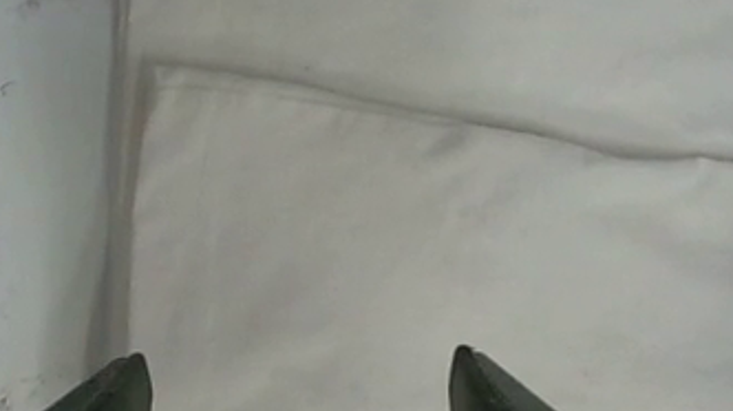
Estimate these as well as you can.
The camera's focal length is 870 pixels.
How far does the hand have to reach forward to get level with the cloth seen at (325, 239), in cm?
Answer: 9.9
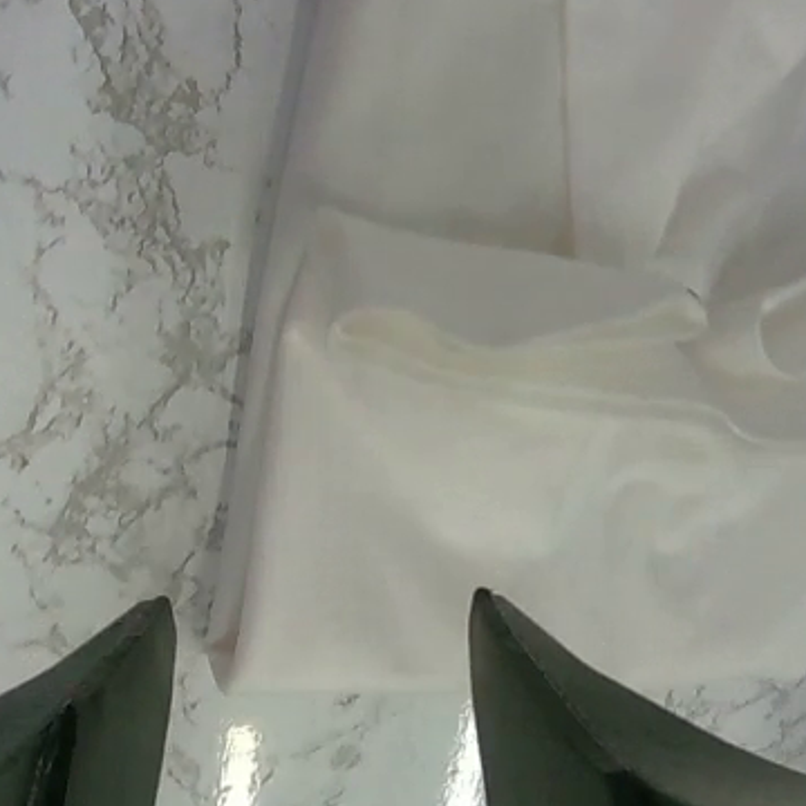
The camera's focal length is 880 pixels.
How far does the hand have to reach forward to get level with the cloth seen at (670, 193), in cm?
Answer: 18.2
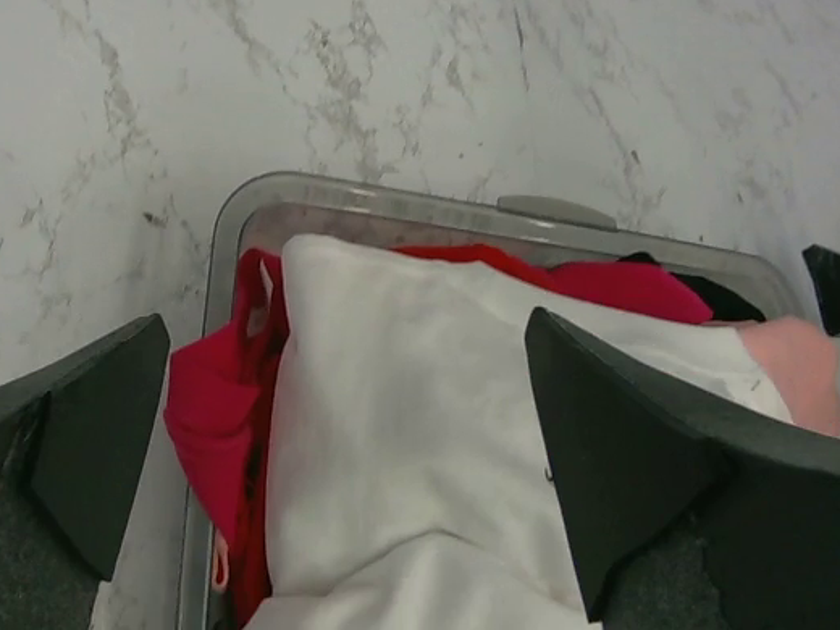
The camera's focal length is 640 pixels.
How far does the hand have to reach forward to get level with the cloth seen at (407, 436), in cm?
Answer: 2.8
